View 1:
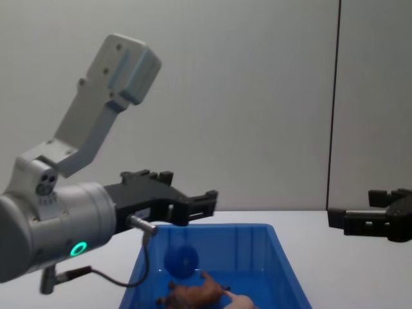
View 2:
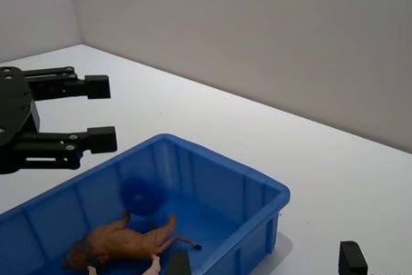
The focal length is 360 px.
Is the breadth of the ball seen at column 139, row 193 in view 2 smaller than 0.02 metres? No
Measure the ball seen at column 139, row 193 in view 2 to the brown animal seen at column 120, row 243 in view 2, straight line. Approximately 0.060 metres
